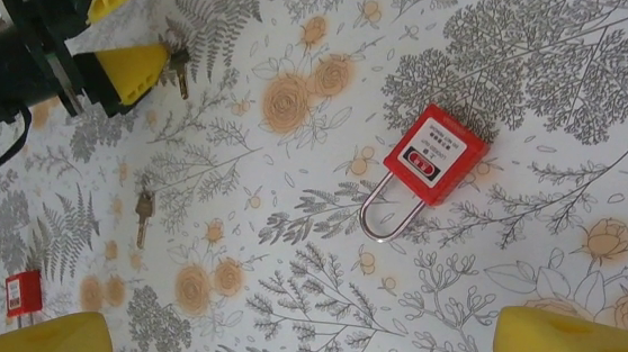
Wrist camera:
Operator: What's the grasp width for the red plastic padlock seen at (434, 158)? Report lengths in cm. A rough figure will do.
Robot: 4 cm
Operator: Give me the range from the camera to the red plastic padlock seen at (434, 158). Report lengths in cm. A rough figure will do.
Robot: 24 cm
